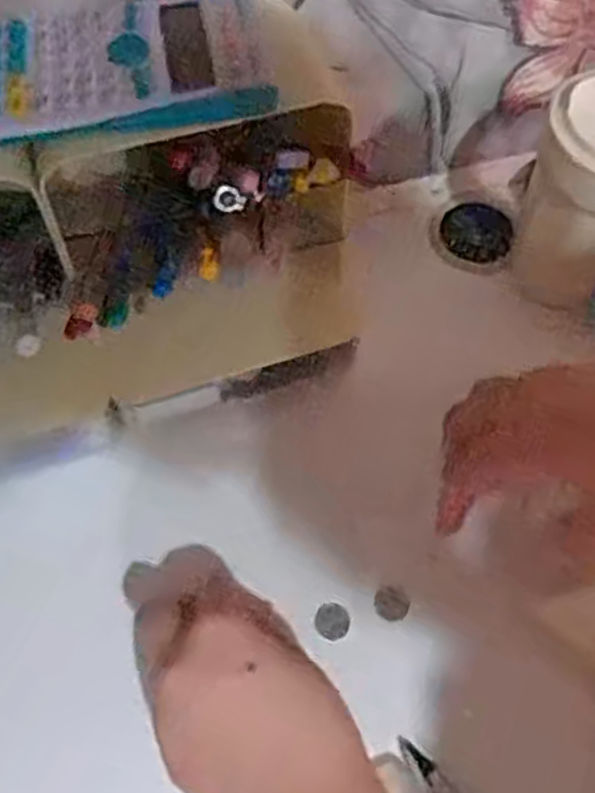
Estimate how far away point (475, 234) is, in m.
0.577
